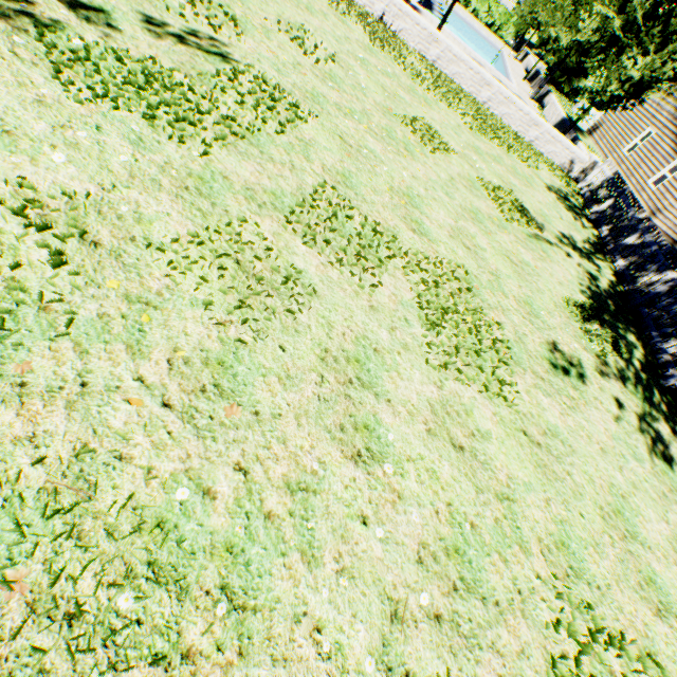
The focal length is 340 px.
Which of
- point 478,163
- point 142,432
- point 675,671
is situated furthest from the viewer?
point 478,163

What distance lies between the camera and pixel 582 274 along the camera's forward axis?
8.55 m

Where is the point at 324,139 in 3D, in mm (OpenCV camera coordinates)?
(-245, -3422, 5809)

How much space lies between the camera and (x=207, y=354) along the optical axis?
9.37 ft

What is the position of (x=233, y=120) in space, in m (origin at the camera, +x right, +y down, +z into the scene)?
(-1.48, -3.07, 4.75)

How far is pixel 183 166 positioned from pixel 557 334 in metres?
6.48

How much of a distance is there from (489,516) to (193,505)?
9.10 feet

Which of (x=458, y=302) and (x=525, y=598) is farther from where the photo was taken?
(x=458, y=302)

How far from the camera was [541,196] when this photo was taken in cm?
1059

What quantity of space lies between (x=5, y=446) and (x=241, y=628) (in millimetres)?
1775

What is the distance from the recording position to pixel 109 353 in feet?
8.21

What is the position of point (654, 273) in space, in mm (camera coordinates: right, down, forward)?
(8271, -1704, 8867)

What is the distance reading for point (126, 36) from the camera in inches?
183

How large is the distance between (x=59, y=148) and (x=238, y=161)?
1859mm

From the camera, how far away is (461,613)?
274 centimetres

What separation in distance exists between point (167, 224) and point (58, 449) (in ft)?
7.23

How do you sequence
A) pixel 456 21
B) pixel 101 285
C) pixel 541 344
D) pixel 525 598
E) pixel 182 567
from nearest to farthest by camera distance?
pixel 182 567, pixel 101 285, pixel 525 598, pixel 541 344, pixel 456 21

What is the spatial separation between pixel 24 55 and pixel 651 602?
9.09 m

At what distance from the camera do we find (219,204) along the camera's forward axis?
3.83 m

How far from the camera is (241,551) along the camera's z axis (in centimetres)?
226

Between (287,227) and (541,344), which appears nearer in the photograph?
(287,227)

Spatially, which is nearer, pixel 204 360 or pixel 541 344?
pixel 204 360

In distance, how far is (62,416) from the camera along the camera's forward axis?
2.19 m
